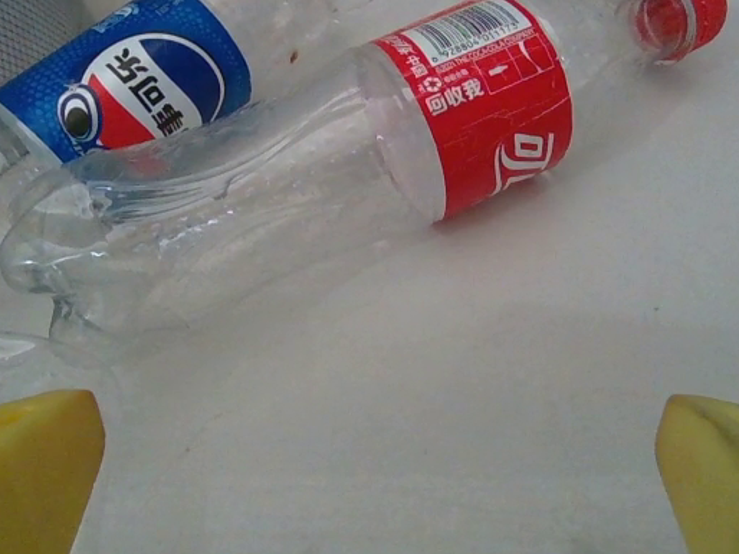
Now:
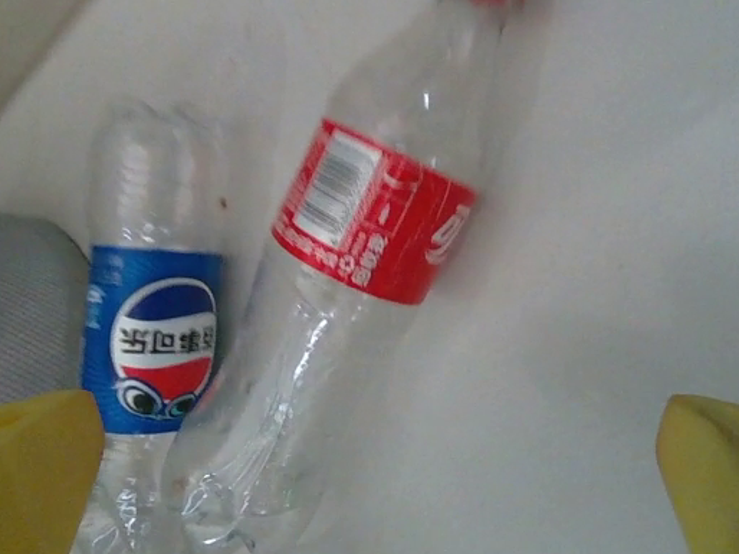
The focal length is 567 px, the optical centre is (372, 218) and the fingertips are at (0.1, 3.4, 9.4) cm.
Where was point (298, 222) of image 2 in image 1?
[407, 33]
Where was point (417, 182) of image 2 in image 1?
[544, 68]
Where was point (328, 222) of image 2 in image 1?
[441, 43]
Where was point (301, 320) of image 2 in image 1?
[341, 105]
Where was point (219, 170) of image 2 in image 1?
[313, 36]
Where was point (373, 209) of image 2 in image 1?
[490, 59]
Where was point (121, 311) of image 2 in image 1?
[140, 36]
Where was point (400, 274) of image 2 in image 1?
[467, 138]
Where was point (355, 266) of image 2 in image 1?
[438, 92]
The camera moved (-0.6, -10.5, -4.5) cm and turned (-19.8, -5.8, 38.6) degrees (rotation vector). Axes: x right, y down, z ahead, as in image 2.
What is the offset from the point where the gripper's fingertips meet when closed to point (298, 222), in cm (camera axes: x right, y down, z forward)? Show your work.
In image 1: (407, 33)
Lens distortion: small
Corrected for the turn = (407, 33) rotated by (19.8, 5.8, -38.6) degrees = (253, -203)
Parallax in y = -203 - 222 = -425 px
Pixels from centre = -203 - 218 = -421 px
Depth = (focal length * move down - pixels from centre * move ahead) / parallax = (567 * (-10.5) - (-421) * (-4.5)) / (-425) = (-5953.5 - 1894.5) / (-425) = -7848 / (-425) = 18.5 cm
Right of the camera = (x - centre x) * depth / focal length = (298 - 372) * 18.5 / 567 = -2.4 cm
Down from the camera = (y - centre y) * depth / focal length = (222 - 218) * 18.5 / 567 = 0.1 cm
From the fingertips = (right, down, depth) - fingertips = (-2.4, 0.1, 18.5) - (0.1, 3.4, 9.4) = (-2.5, -3.3, 9.1) cm
Would closing now pinch that exact spot? no
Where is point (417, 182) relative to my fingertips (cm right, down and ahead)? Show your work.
In image 1: (544, 68)
Lens distortion: small
Corrected for the turn = (544, 68) rotated by (19.8, 5.8, -38.6) degrees = (408, -289)
Parallax in y = -289 - 182 = -471 px
Pixels from centre = -289 - 218 = -507 px
Depth = (focal length * move down - pixels from centre * move ahead) / parallax = (567 * (-10.5) - (-507) * (-4.5)) / (-471) = (-5953.5 - 2281.5) / (-471) = -8235 / (-471) = 17.5 cm
Right of the camera = (x - centre x) * depth / focal length = (417 - 372) * 17.5 / 567 = 1.4 cm
Down from the camera = (y - centre y) * depth / focal length = (182 - 218) * 17.5 / 567 = -1.1 cm
From the fingertips = (right, down, depth) - fingertips = (1.4, -1.1, 17.5) - (0.1, 3.4, 9.4) = (1.3, -4.5, 8.1) cm
Would closing now pinch that exact spot? no
